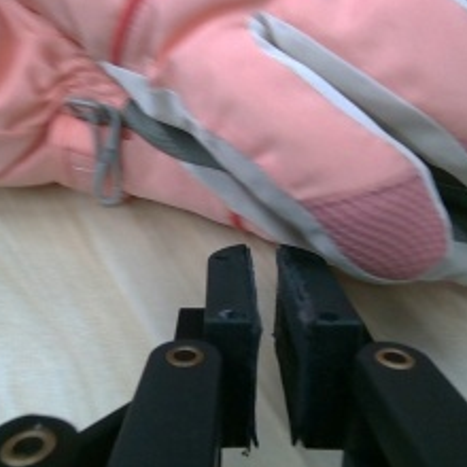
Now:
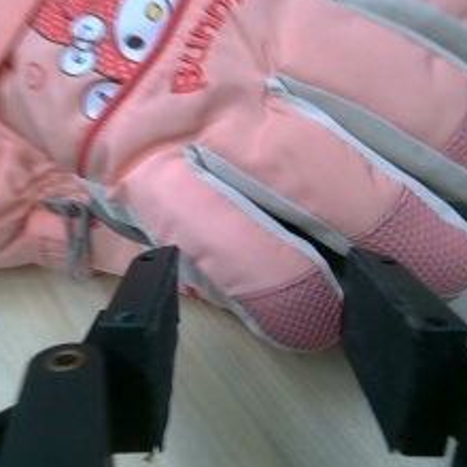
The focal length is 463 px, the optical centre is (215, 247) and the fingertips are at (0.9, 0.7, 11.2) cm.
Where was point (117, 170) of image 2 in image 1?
[165, 43]
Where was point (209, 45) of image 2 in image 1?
out of view
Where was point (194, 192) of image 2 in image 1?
[259, 69]
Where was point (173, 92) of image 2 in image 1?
out of view
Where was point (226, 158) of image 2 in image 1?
[304, 30]
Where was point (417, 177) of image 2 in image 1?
out of view
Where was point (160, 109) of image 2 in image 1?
out of view
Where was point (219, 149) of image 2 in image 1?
[296, 19]
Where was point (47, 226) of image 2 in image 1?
[73, 135]
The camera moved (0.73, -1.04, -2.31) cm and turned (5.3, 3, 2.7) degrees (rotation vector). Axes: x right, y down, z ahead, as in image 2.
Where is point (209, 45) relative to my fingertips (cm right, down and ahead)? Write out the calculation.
In image 1: out of view, so can't triangulate
Depth by eye: about 12.3 cm
Right of the camera = (x - centre x) * depth / focal length = (209 - 215) * 12.3 / 463 = -0.2 cm
Down from the camera = (y - centre y) * depth / focal length = (45 - 247) * 12.3 / 463 = -5.4 cm
From the fingertips = (right, down, depth) - fingertips = (-0.2, -5.4, 12.3) - (0.9, 0.7, 11.2) = (-1.1, -6.1, 1.1) cm
Between the fingers? no
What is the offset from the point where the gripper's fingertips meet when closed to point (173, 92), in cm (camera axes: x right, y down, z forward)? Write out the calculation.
In image 1: out of view, so can't triangulate
Depth by eye: about 12.5 cm
Right of the camera = (x - centre x) * depth / focal length = (173 - 215) * 12.5 / 463 = -1.1 cm
Down from the camera = (y - centre y) * depth / focal length = (92 - 247) * 12.5 / 463 = -4.2 cm
From the fingertips = (right, down, depth) - fingertips = (-1.1, -4.2, 12.5) - (0.9, 0.7, 11.2) = (-2.0, -4.9, 1.3) cm
Between the fingers? no
